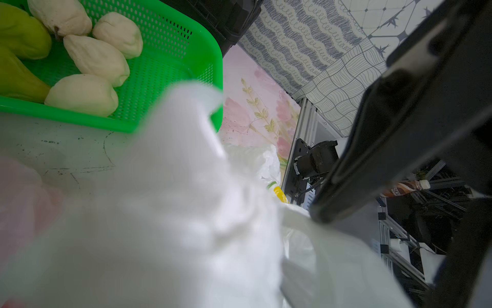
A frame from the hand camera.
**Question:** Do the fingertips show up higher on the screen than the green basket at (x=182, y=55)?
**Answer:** No

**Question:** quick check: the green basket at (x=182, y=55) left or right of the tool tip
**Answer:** Left

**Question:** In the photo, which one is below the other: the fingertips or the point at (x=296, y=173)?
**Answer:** The fingertips

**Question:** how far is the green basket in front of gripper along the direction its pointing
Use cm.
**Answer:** 41 cm

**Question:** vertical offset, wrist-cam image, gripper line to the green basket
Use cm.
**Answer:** Up: 9 cm

